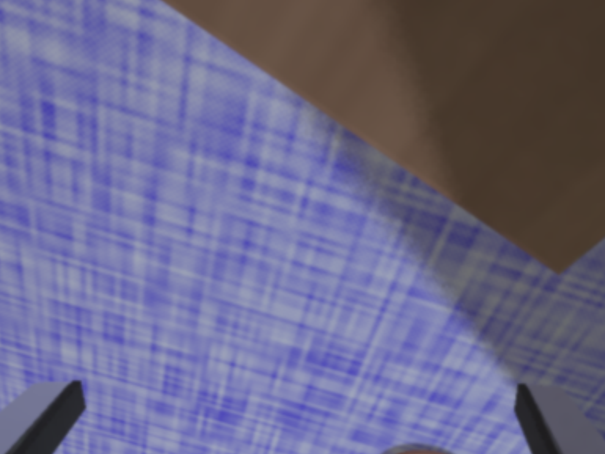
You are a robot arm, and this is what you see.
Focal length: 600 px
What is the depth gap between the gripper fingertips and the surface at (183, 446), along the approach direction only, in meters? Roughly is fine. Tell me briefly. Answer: Approx. 0.05 m.
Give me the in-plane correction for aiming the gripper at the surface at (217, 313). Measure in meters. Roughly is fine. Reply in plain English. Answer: 0.02 m to the left and 0.00 m up in the end effector's frame.
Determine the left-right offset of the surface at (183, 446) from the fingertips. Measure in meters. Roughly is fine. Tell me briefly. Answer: 0.04 m to the left, roughly.
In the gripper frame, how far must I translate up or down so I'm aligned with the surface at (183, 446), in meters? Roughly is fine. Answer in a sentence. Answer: Go 0.05 m down.
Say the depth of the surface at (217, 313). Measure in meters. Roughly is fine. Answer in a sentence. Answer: The surface at (217, 313) sits about 0.14 m away.
